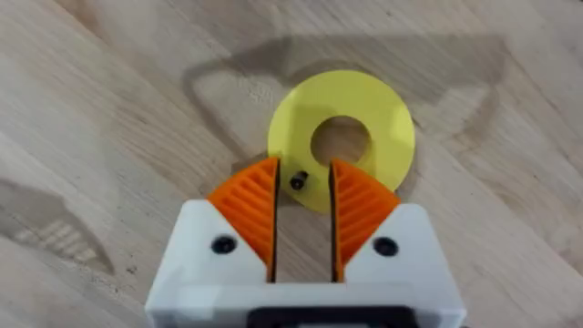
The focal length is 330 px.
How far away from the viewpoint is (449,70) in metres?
0.211

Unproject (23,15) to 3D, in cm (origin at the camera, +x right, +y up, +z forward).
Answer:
(-16.8, 8.9, 20.5)

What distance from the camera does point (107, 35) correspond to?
207mm

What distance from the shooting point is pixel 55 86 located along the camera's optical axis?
21.4cm

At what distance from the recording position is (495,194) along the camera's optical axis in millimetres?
227

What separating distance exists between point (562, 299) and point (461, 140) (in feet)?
0.476

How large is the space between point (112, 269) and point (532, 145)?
0.995 feet

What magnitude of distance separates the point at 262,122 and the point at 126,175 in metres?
0.100

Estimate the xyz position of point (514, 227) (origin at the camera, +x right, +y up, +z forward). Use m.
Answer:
(0.153, -0.048, 0.232)

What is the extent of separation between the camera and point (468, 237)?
23.4cm

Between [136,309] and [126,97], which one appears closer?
[126,97]

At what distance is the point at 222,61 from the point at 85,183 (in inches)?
4.98

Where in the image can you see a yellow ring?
[342,137]

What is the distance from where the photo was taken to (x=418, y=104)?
21.5 centimetres

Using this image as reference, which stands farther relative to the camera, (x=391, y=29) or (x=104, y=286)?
(x=104, y=286)

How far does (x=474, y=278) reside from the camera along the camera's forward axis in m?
0.240

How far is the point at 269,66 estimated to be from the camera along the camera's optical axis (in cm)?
21.1

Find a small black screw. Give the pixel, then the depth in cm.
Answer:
[298, 180], 20.6 cm
